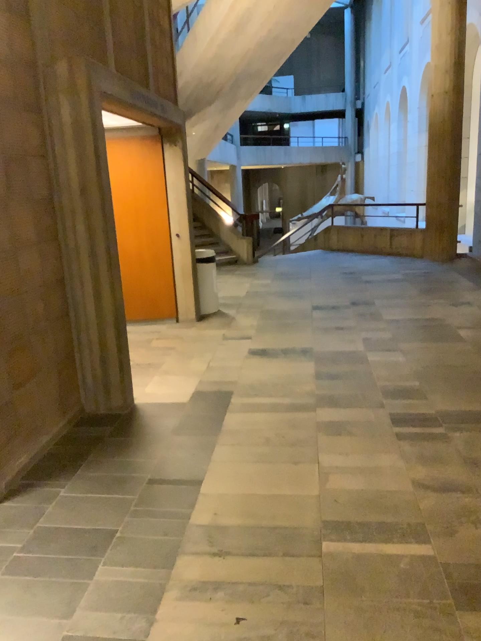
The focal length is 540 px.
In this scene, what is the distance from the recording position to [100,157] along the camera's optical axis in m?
3.32

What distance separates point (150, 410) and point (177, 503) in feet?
3.79

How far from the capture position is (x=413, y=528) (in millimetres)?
2301

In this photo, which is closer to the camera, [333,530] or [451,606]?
[451,606]

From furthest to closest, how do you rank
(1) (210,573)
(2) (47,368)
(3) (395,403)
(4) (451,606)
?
(3) (395,403)
(2) (47,368)
(1) (210,573)
(4) (451,606)

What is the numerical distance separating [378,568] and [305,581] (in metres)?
0.29

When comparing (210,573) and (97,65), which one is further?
(97,65)

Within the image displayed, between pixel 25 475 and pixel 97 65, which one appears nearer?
pixel 25 475

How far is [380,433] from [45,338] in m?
2.09

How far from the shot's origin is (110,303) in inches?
140

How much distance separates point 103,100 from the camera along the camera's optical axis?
12.1 feet

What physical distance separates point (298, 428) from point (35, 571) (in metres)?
1.68

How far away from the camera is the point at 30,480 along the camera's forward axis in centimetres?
283

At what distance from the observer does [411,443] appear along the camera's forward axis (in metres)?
3.03

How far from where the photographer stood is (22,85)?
9.93 feet

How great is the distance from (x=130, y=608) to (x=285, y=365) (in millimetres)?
2645

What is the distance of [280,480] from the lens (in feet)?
9.00

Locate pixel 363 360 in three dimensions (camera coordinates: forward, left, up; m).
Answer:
(4.45, -1.03, -0.39)

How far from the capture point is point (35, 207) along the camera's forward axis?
10.2 feet

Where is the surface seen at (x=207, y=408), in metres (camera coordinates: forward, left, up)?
(3.67, 0.22, -0.65)

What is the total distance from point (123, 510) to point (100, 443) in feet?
2.49

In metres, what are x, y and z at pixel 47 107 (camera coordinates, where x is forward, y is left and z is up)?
(3.29, 1.18, 1.27)

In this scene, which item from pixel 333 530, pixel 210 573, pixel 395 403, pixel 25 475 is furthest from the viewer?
pixel 395 403
